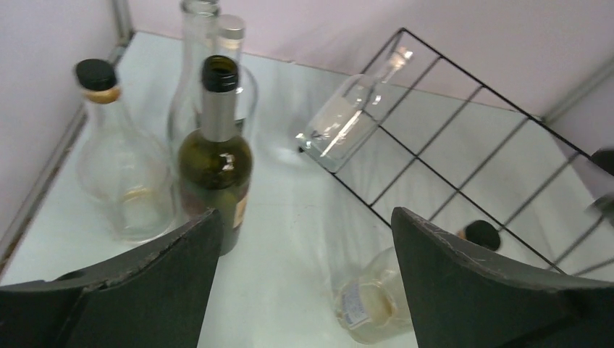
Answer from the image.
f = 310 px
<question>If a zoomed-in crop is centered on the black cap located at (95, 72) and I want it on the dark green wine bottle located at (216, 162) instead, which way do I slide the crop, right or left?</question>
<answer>right</answer>
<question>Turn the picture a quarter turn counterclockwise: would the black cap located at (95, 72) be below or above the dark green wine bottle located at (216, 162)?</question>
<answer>below</answer>
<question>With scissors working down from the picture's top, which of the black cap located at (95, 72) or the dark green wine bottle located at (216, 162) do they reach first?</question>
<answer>the black cap</answer>
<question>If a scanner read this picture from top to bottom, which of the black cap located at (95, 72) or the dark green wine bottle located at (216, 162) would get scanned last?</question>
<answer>the dark green wine bottle</answer>
